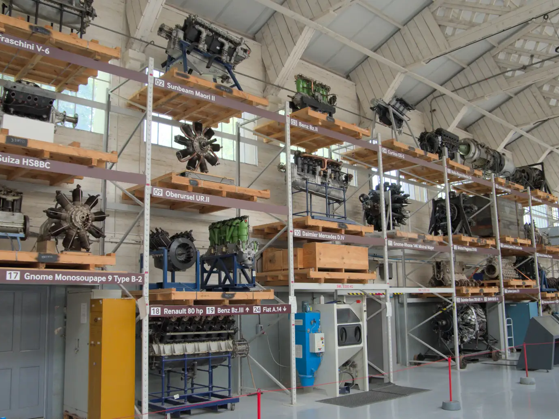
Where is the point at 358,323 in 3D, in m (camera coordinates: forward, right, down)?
(11.47, 1.74, 2.51)

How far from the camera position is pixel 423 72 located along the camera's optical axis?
17697 mm

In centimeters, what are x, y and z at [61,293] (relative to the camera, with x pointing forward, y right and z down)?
(885, -377, 144)

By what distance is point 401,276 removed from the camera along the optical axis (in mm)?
16309

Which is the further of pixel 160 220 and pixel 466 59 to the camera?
pixel 466 59

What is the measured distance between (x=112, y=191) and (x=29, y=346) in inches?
122

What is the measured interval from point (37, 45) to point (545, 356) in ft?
44.1

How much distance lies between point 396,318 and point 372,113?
625 cm

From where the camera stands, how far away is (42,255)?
276 inches

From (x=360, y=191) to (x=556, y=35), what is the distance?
24.3ft

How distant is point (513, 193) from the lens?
1862cm

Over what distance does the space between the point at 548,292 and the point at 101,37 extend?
1831 cm

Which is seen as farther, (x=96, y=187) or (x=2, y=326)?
(x=96, y=187)

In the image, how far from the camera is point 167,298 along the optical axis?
26.8 feet

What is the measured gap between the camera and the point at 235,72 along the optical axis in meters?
12.5

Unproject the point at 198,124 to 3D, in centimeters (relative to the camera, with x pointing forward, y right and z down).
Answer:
(1018, -160, -167)

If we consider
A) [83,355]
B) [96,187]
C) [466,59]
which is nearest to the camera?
[83,355]

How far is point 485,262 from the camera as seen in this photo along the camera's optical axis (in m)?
18.4

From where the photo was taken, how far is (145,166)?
895cm

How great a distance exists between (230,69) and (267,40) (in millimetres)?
3101

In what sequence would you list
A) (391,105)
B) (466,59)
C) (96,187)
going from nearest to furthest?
1. (96,187)
2. (391,105)
3. (466,59)

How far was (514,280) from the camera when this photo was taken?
17.0m
